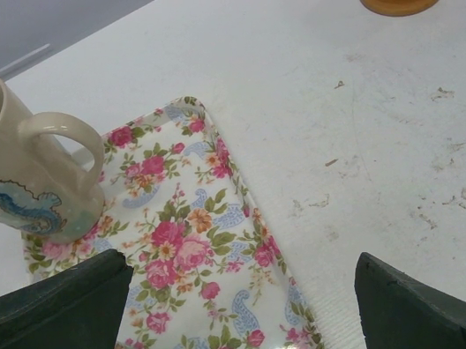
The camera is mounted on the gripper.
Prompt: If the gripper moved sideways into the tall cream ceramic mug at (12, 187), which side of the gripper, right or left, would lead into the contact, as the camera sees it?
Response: left

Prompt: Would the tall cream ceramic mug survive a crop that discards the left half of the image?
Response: no

